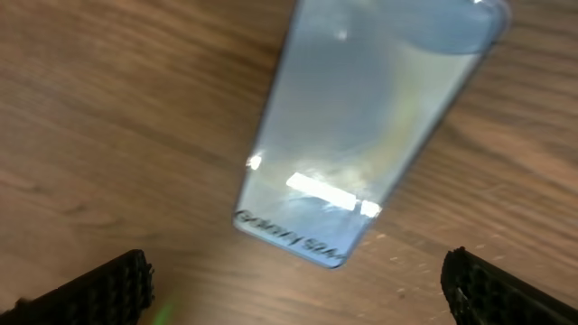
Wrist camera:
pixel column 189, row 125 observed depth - 6.6 inches
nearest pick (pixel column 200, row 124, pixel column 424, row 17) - Pixel column 424, row 17
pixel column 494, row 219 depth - 6.0 inches
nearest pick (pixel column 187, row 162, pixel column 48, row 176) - Pixel column 187, row 162
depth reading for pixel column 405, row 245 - 6.8 inches
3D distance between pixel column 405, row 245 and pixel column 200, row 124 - 5.4 inches
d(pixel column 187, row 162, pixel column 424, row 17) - 5.7 inches
